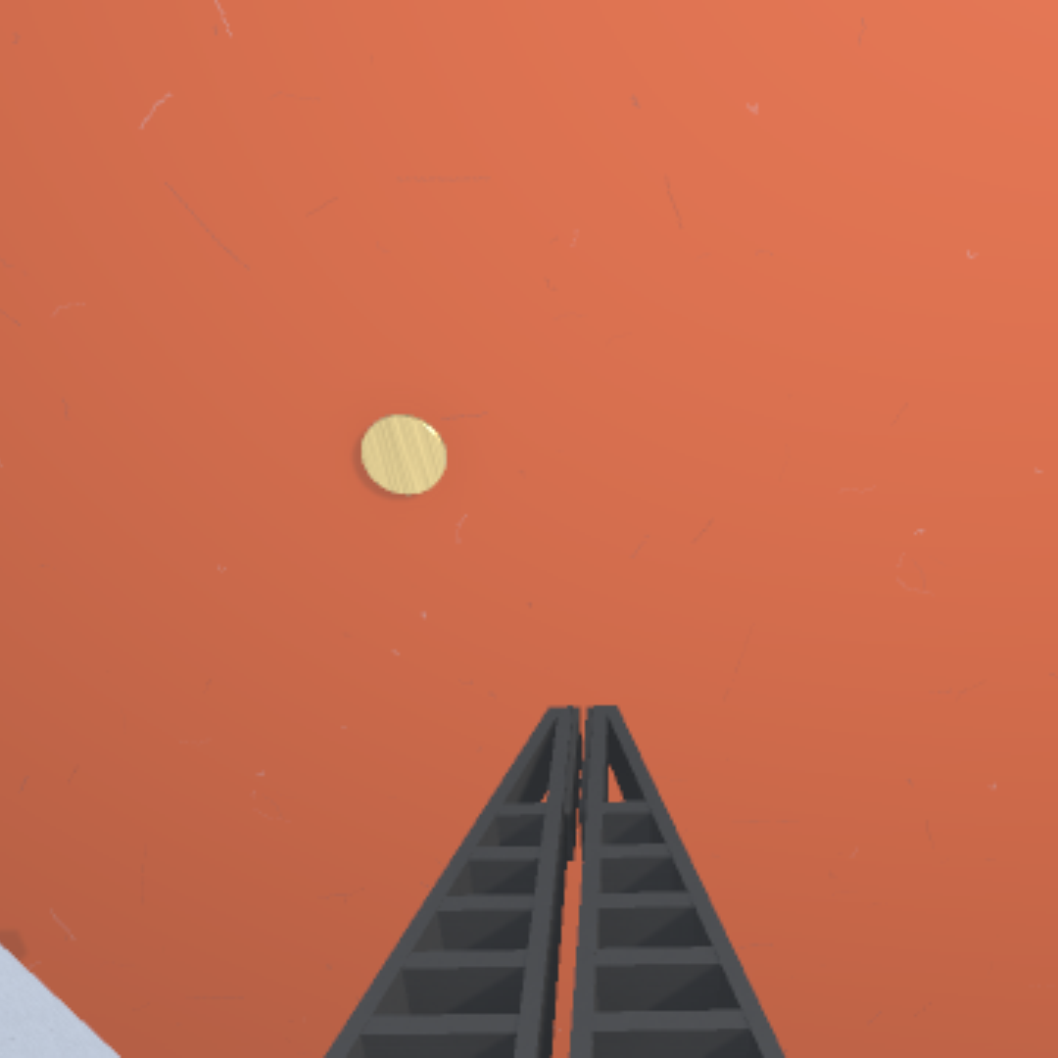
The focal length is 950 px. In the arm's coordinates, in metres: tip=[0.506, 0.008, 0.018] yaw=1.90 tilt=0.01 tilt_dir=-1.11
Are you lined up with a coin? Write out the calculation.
Coin: pixel (404, 454)
Spot straight below the gripper: (609, 453)
Error right in the picture ≈ -0.054 m
Error up in the picture ≈ 0.002 m
Picture right, in the arm's axes = (cos(yaw), sin(yaw)) = (cos(1.90), sin(1.90)) = (-0.323, 0.946)
Picture up, in the arm's axes = (-sin(yaw), cos(yaw)) = (-0.946, -0.323)
Move = error right · picture right + error up · picture up = -0.054 · (-0.323, 0.946) + 0.002 · (-0.946, -0.323) = (0.016, -0.052) m
Goal = tip + move = (0.506, 0.008) + (0.016, -0.052) = (0.522, -0.044) m
Distance to move = √(0.016² + (-0.052)²) = 0.054 m
Lined up (within 0.02 m)? 0.054 ≥ 0.02, so no
